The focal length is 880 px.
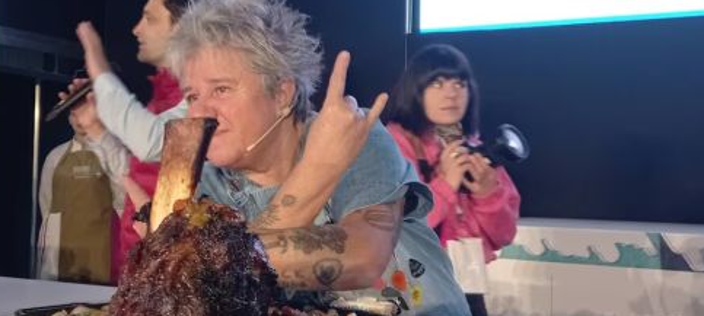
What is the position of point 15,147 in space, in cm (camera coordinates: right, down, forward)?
(-154, -5, 394)

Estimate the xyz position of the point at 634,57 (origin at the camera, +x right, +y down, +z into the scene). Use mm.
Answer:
(964, -345, 3124)

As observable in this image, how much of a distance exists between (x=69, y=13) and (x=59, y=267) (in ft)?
3.91

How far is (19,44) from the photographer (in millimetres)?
3722

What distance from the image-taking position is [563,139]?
3.25 m

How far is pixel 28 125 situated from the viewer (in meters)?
3.95

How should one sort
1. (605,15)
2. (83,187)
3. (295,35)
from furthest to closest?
(83,187)
(605,15)
(295,35)

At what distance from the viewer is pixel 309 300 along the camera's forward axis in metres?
1.76

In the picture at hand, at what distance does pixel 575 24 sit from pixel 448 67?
463mm

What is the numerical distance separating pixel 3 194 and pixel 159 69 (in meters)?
1.03

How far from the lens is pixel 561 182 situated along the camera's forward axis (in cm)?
324

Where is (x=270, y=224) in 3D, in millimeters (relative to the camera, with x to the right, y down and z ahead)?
(-164, 134, 1762)

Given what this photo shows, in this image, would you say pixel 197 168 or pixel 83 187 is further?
pixel 83 187

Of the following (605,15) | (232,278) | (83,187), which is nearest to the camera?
(232,278)

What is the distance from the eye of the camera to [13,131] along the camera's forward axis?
12.8 ft

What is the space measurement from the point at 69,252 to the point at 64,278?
0.11 meters

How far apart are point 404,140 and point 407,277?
130 centimetres

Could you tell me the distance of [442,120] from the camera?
3.32 meters

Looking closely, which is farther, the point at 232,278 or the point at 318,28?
the point at 318,28

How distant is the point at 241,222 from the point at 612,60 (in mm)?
2271

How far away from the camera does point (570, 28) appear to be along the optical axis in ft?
10.5

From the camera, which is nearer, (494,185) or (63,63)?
(494,185)

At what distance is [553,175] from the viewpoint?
10.7 ft
